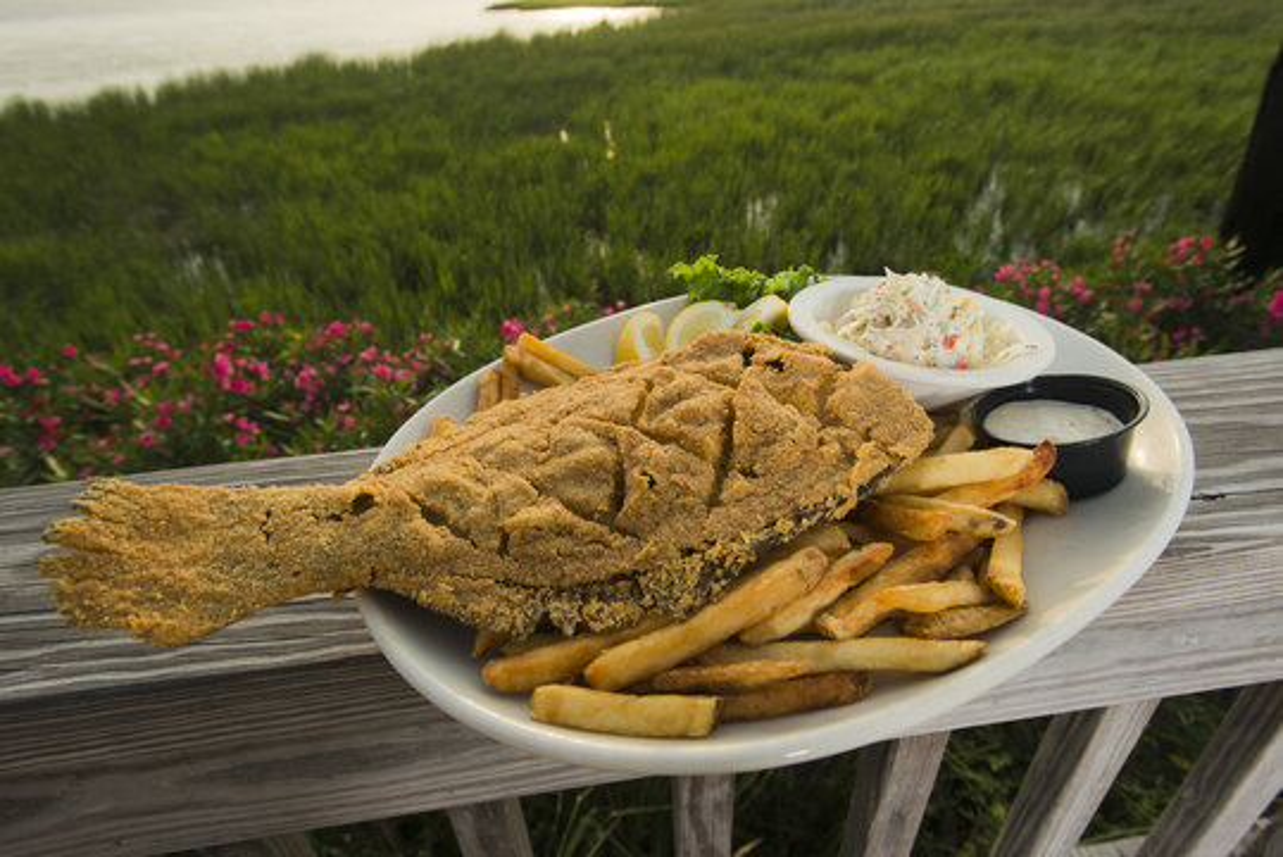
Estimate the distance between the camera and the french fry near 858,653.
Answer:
11.0 inches.
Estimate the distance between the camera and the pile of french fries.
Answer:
11.5 inches.
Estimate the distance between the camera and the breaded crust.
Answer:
12.4 inches.
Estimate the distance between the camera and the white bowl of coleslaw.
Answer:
17.8 inches.
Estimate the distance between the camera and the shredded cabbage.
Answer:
18.0 inches.
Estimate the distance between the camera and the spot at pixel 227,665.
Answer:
11.8 inches.
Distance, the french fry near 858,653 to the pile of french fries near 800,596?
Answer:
1.0 inches.
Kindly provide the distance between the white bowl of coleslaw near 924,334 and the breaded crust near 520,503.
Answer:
9.7 inches.
